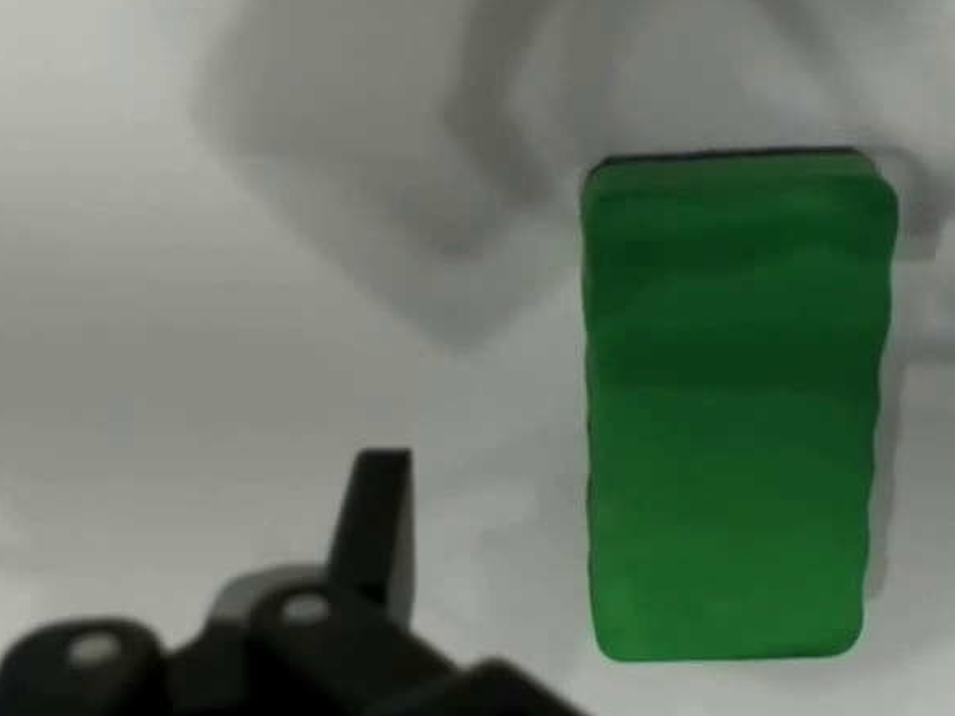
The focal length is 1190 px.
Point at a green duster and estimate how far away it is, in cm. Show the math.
Position in the image: (731, 406)
Endpoints: (587, 408), (889, 402)
Span in the image = √((889 − 587)² + (408 − 402)²) = 302 px
Actual span ≈ 5.6 cm
Distance = focal length × actual span ÷ span in the image = 1190 × 5.6 ÷ 302 = 22.1 cm
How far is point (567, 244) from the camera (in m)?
0.229
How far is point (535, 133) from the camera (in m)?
0.220
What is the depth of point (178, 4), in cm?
21.1
